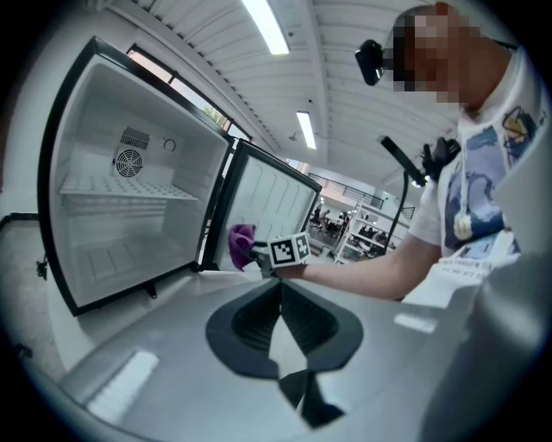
1. farther from camera: the surface at (x=377, y=239) than the surface at (x=342, y=226)?
No
2. Compare the depth of the surface at (x=354, y=232) and the surface at (x=355, y=183). Which is farther?
The surface at (x=355, y=183)
3. Estimate depth: the surface at (x=350, y=137).
2.20 m
4. Compare the depth of the surface at (x=281, y=125) and the surface at (x=163, y=174). Which is farther?
The surface at (x=281, y=125)
